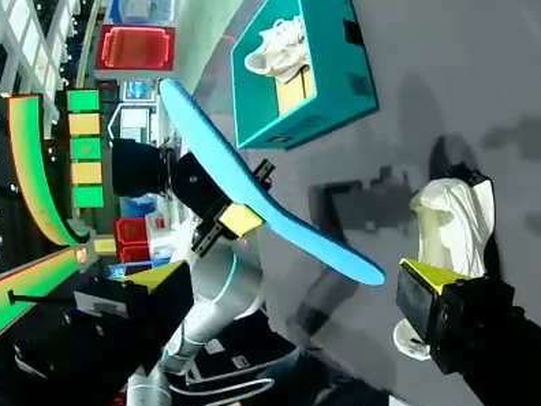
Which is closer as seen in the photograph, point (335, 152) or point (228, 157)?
point (228, 157)

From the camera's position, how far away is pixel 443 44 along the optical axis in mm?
333

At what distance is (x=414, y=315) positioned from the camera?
3.78 inches

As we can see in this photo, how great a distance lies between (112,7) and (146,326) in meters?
8.797

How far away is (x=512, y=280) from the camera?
284mm

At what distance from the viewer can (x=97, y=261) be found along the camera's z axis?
7228 millimetres

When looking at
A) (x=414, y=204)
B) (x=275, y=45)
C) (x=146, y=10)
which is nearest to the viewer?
(x=414, y=204)

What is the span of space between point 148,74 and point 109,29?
178.0 centimetres

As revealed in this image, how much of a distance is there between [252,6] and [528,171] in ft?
10.868

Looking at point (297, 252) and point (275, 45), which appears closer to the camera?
point (275, 45)

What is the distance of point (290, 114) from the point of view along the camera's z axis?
0.497m

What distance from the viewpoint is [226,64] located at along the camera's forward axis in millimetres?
3552

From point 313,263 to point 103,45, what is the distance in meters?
8.072

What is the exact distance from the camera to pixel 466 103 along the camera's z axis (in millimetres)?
324

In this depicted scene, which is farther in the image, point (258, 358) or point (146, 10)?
point (146, 10)

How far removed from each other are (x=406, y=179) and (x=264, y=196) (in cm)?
33.7

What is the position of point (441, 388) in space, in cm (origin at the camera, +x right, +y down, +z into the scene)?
(29.6, 35.8, 38.2)

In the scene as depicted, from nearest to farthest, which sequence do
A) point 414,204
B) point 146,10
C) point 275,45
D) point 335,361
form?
point 414,204 → point 275,45 → point 335,361 → point 146,10

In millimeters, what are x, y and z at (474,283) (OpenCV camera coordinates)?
(63, 28, 73)

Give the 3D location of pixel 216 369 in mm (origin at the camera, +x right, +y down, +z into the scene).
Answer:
(-425, 1277, 1919)

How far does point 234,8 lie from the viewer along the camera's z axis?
314.7cm

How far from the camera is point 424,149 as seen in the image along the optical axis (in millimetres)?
408

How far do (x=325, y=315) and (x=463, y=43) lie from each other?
67.1cm
